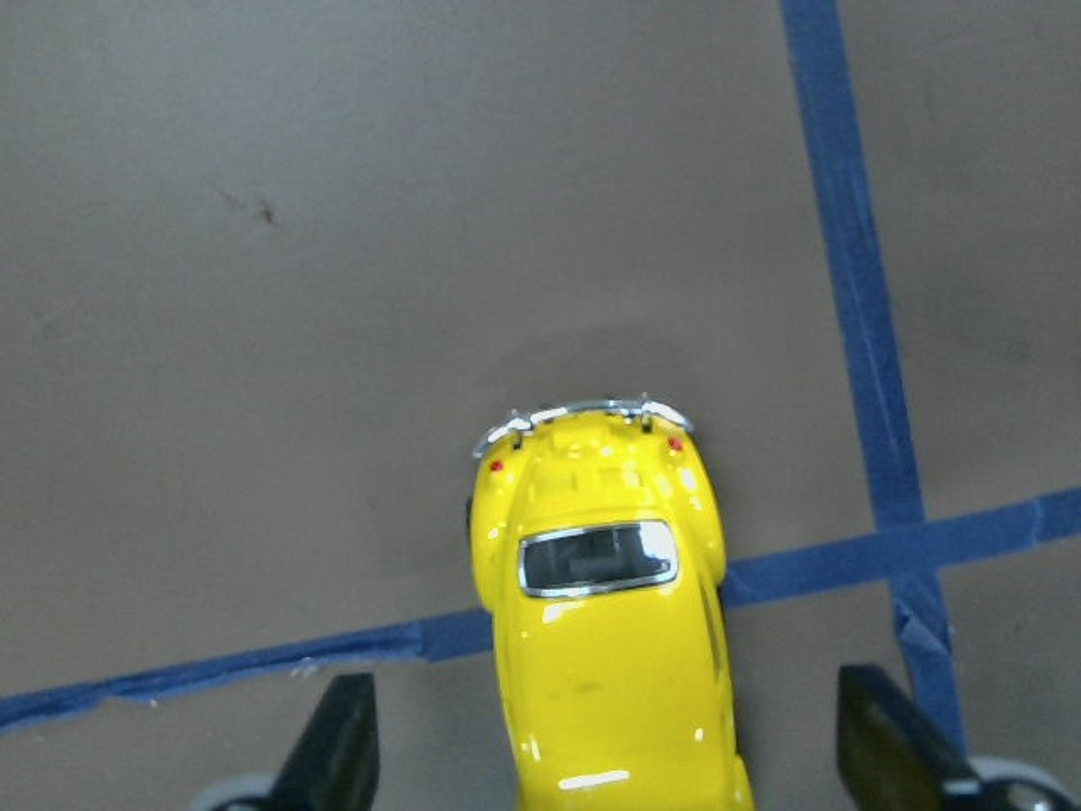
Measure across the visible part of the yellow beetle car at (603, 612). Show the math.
Actual size ≈ 4.0 cm
Edge pixels: (494, 625), (717, 600)
Size in pixels = sqrt((717 - 494)^2 + (625 - 600)^2) = 224 px
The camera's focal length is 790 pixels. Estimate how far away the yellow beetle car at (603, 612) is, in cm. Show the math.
Depth = focal length * actual size / size in pixels = 790 * 4.0 / 224 = 14.1 cm
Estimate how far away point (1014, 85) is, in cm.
14.6
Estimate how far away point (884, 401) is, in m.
0.156
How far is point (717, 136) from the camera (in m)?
0.150
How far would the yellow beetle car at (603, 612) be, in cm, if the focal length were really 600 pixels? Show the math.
Depth = focal length * actual size / size in pixels = 600 * 4.0 / 224 = 10.7 cm
